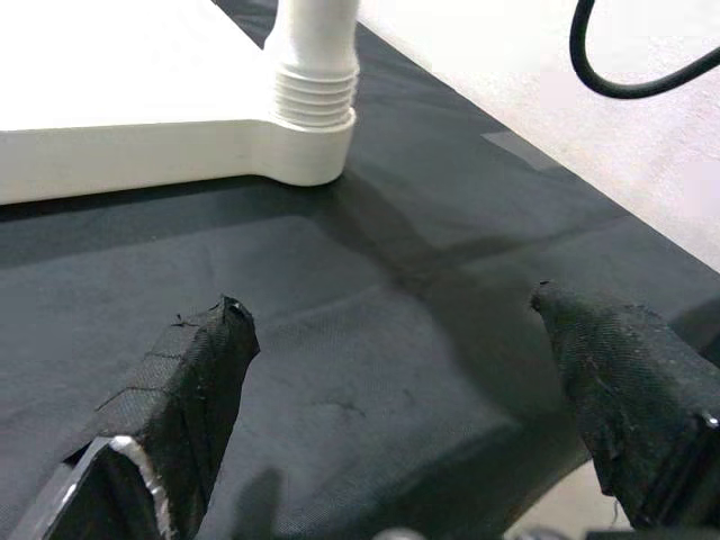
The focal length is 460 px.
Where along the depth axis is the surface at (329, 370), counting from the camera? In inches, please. That's 7.4 in.
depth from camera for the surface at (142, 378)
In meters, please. 0.072 m or so.
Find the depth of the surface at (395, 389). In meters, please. Around 0.187 m.
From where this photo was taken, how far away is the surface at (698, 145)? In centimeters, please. Maybe 35.2 cm.
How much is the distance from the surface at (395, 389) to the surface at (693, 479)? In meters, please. I get 0.130 m.
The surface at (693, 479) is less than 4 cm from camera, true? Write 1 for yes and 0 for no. 0
